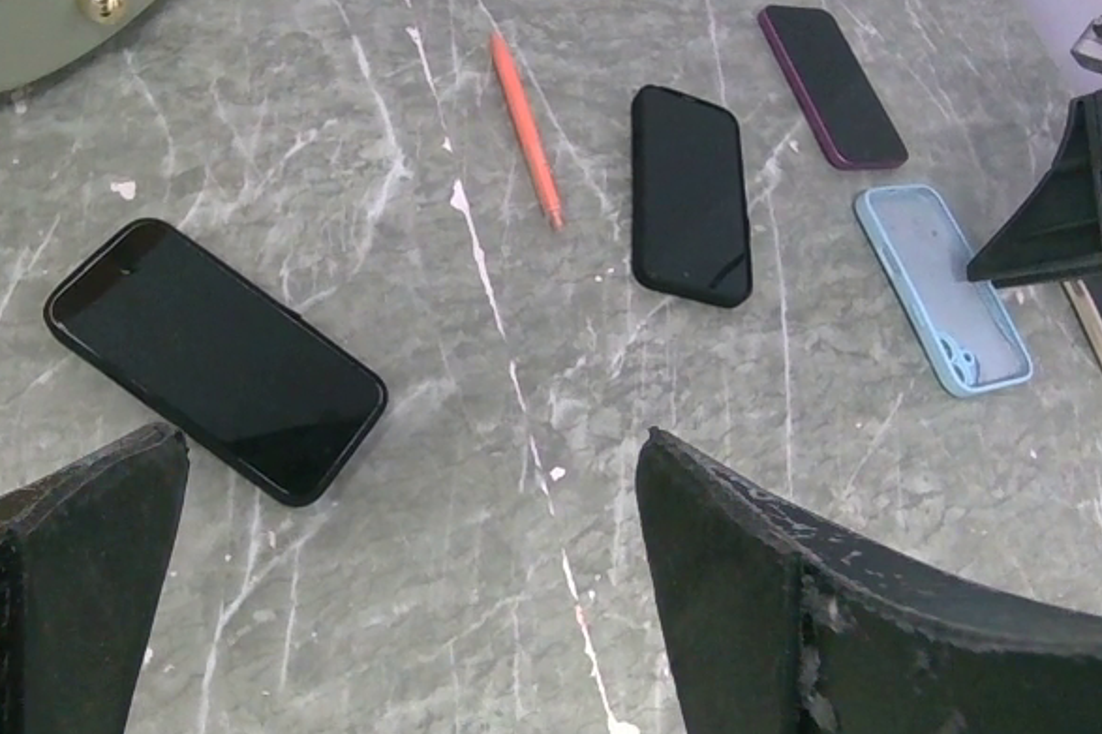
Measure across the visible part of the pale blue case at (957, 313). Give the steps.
Physical size ≈ 15.6 cm
Edges: (893, 186), (995, 389)
Apparent size = sqrt((995 - 893)^2 + (389 - 186)^2) = 227 px
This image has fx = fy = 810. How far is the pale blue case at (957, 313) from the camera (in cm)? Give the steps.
Distance from the camera = focal length * physical size / apparent size = 810 * 15.6 / 227 = 55.7 cm
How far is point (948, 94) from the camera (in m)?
0.65
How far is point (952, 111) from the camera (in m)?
0.64
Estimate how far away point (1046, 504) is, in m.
0.50
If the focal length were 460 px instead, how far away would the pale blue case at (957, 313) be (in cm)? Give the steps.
Distance from the camera = focal length * physical size / apparent size = 460 * 15.6 / 227 = 31.6 cm
